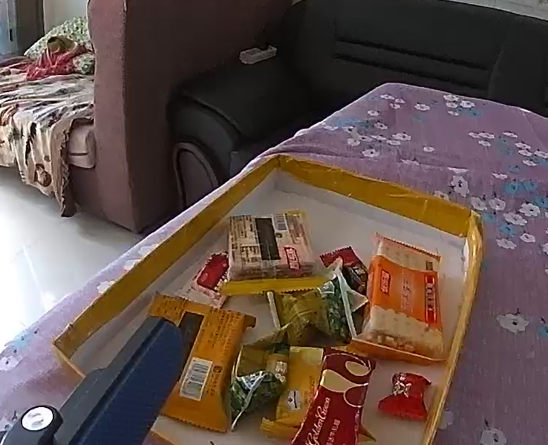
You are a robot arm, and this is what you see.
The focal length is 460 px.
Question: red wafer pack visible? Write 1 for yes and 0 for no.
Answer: 1

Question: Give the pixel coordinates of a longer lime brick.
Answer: I can't see the longer lime brick here.

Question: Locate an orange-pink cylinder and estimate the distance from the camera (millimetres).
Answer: I can't answer that: there isn't an orange-pink cylinder in the photo.

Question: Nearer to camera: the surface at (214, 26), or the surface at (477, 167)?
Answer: the surface at (477, 167)

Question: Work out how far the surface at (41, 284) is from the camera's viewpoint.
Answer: ~1455 millimetres

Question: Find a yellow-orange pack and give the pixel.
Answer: (208, 364)

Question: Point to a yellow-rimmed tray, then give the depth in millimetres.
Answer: (475, 249), 360 millimetres

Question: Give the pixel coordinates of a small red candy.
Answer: (405, 395)

